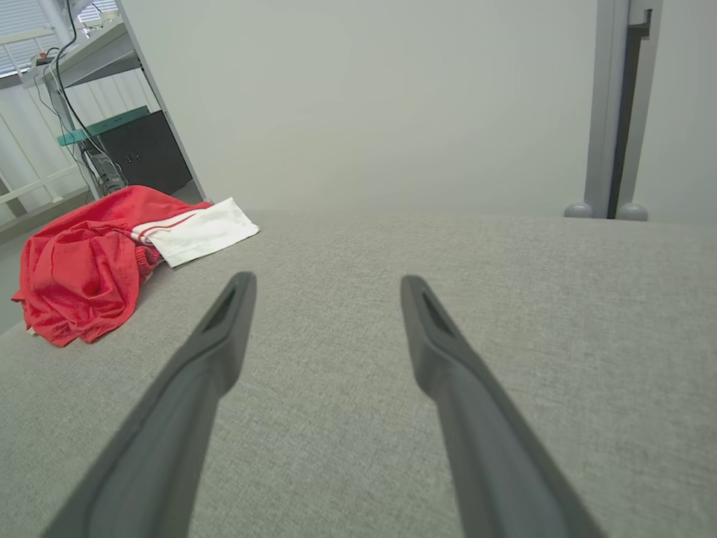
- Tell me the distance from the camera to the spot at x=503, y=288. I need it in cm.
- 26.6 cm from the camera.
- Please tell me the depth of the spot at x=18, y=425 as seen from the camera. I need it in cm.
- 26.0 cm or so.
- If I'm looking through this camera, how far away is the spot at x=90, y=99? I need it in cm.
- The spot at x=90, y=99 sits about 203.2 cm away.
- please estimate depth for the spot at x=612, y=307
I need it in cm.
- It's about 23.0 cm away.
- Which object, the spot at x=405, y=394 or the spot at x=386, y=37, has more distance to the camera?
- The spot at x=386, y=37 sits farther back.
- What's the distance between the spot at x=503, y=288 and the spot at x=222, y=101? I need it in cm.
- It's about 83.2 cm.
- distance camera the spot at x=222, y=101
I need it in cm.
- Roughly 84.4 cm.
